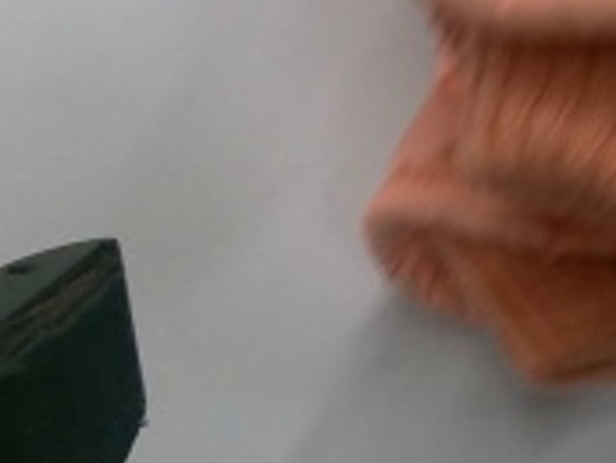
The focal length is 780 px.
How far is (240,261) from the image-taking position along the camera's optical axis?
17.0cm

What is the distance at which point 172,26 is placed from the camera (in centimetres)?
19.7

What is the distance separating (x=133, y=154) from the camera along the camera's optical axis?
0.182 m

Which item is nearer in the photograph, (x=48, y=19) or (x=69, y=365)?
(x=69, y=365)

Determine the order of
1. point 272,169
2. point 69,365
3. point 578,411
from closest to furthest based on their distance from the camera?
point 69,365 → point 578,411 → point 272,169

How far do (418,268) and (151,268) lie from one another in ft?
0.184

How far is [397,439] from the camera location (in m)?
0.151

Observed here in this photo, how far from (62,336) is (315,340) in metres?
0.090

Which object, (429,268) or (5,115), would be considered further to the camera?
(5,115)

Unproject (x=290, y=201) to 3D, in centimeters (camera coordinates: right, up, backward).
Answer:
(-0.3, 0.6, -17.5)

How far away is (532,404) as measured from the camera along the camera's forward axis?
0.152 meters

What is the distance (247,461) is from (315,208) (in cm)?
5.6

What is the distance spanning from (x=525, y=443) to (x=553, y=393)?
12 millimetres

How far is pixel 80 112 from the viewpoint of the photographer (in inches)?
7.39

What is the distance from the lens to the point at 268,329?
0.534ft

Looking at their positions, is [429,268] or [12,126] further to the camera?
[12,126]

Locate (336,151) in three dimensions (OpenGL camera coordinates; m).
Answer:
(0.007, 0.018, -0.180)

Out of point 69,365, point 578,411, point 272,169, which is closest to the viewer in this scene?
point 69,365

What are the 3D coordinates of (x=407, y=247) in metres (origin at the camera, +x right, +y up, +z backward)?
(0.020, -0.003, -0.153)

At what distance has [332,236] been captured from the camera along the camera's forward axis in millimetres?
171

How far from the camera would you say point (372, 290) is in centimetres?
16.5

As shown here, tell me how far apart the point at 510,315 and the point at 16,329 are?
84 millimetres
